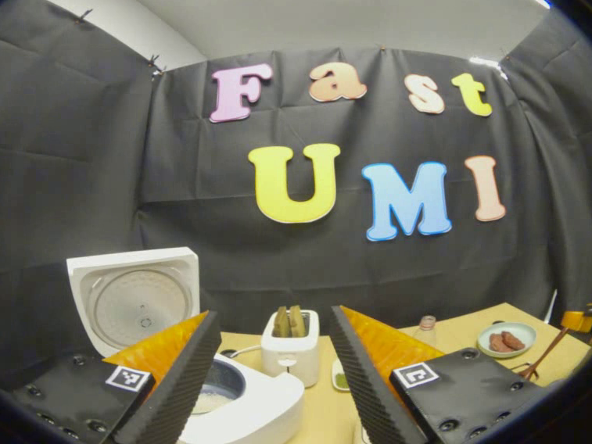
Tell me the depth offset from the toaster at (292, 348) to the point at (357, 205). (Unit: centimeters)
39.7
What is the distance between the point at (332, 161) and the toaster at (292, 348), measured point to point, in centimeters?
72.3
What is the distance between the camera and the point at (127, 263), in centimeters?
34.1
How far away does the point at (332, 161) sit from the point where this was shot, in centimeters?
90.5
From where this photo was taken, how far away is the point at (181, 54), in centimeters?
196.6
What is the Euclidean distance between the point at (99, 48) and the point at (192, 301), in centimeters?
125.9
